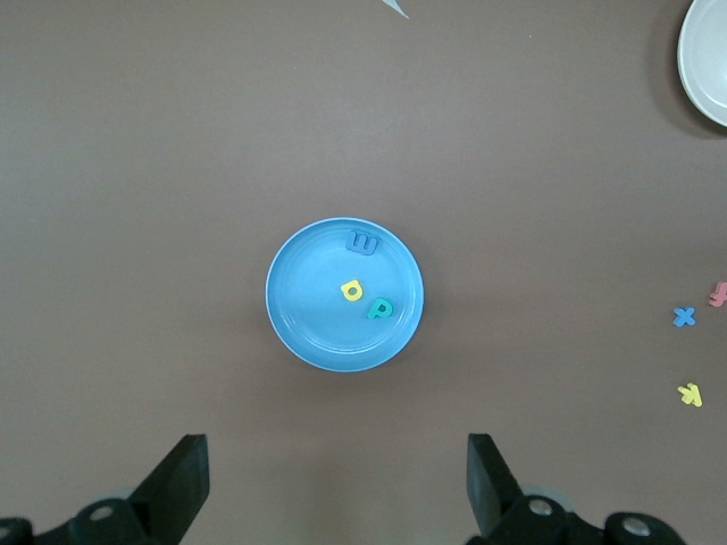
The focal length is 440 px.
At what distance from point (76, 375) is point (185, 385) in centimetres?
15.1

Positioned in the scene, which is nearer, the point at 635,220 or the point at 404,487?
the point at 635,220

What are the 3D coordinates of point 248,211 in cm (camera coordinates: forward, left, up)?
(56.0, 15.1, 8.4)

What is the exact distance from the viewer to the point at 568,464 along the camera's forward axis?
2.021 ft

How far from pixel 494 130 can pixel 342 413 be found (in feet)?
1.381

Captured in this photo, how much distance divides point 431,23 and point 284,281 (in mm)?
360

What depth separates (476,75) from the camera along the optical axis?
0.531 meters

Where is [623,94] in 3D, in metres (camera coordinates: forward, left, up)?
(0.534, -0.313, 0.224)

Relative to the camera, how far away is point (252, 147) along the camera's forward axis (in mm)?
546

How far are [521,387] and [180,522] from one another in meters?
0.544

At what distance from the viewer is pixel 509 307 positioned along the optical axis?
0.578 meters

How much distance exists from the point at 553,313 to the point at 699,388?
232 millimetres

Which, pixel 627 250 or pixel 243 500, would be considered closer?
pixel 627 250

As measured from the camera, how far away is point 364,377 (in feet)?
1.954

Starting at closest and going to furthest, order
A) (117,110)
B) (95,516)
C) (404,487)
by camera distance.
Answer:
(95,516)
(117,110)
(404,487)

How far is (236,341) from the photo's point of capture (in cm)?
58.8

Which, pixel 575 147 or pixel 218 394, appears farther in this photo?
pixel 218 394

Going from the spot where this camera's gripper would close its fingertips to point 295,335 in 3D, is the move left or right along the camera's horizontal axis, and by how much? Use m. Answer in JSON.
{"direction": "left", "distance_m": 0.082}

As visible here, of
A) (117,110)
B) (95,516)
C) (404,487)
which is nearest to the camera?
(95,516)

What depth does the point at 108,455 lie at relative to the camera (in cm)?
61.8

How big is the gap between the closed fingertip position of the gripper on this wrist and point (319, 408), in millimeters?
458

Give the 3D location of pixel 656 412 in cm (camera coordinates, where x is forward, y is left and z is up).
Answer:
(60.2, -39.9, -18.7)

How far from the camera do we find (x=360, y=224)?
54.1 cm

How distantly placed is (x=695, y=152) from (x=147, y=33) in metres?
0.689

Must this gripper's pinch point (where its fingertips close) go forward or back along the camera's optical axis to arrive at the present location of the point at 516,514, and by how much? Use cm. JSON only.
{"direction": "back", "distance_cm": 6.1}

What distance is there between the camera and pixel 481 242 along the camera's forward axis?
56.5 centimetres

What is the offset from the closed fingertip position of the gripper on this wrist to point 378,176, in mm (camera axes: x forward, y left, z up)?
(387, -25, 189)
